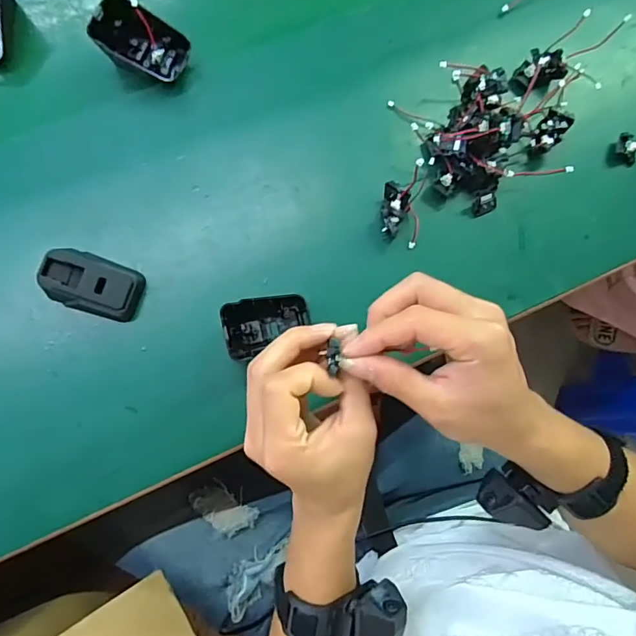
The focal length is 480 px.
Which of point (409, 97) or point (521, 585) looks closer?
point (521, 585)

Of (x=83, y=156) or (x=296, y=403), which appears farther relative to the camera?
(x=83, y=156)

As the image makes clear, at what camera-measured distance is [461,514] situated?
0.451 m

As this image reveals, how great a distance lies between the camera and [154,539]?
0.472m

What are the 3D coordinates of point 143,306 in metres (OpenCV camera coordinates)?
(-0.138, -0.009, 0.390)

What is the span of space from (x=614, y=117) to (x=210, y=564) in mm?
560

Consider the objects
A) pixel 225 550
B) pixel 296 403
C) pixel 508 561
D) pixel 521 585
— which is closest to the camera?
pixel 296 403

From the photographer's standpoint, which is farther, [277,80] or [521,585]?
[277,80]

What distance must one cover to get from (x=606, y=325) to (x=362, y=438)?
818 millimetres

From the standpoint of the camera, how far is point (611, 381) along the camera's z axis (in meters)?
1.021

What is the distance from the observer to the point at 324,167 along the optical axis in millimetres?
408

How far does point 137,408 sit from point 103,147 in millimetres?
213

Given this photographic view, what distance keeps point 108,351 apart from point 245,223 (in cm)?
14.7

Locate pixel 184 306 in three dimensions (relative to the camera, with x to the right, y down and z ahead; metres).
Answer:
(-0.106, -0.009, 0.392)

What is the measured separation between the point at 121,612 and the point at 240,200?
35.0 centimetres

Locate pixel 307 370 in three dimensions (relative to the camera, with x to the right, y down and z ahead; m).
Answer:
(-0.006, 0.030, 0.273)

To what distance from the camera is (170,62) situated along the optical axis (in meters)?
0.409

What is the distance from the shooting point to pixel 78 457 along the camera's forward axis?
377mm

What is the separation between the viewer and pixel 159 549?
1.542 ft

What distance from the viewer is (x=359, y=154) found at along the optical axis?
41.2cm

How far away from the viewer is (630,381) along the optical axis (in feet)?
3.215

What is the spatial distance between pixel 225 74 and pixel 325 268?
182 mm

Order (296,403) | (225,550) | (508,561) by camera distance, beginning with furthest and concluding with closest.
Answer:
(225,550)
(508,561)
(296,403)
